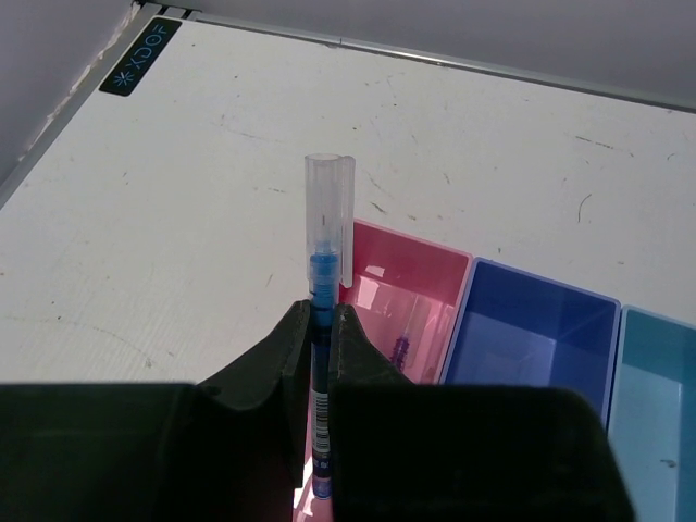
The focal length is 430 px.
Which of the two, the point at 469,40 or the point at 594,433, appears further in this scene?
the point at 469,40

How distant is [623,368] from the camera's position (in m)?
0.262

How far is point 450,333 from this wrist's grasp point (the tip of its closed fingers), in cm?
8.4

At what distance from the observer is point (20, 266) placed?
0.317m

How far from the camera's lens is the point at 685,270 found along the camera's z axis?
292 mm

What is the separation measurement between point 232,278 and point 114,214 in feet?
0.378

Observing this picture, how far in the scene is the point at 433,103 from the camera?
36.8 cm

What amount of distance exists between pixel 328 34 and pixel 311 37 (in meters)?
0.040

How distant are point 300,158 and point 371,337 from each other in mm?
161

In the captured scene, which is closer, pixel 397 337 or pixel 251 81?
pixel 397 337

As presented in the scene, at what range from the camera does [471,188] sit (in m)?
0.328

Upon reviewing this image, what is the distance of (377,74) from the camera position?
38.6 centimetres

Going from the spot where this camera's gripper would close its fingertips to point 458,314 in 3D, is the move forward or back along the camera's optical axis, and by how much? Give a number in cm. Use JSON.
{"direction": "forward", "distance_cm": 6.1}

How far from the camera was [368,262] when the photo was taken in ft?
0.912

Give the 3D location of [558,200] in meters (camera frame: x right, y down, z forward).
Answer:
(0.165, -0.049, 0.320)

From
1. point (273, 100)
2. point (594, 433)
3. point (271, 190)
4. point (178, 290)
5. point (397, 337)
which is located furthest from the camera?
point (273, 100)

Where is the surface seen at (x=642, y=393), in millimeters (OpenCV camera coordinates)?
(183, 77, 256)

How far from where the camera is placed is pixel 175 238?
0.321 metres

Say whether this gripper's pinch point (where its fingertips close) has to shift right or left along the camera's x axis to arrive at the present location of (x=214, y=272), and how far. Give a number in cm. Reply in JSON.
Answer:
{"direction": "left", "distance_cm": 8.5}

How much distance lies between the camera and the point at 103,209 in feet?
1.101

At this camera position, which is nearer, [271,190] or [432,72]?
[271,190]

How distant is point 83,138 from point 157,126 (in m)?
0.065

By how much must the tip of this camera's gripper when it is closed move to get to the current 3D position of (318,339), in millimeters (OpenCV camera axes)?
(-2, 7, -13)

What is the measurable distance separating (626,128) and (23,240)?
49.1cm

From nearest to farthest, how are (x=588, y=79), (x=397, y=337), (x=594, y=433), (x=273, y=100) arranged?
(x=594, y=433) < (x=397, y=337) < (x=273, y=100) < (x=588, y=79)

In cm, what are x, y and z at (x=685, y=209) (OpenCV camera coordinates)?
(25.6, -4.1, 31.3)

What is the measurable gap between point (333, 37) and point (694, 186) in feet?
1.122
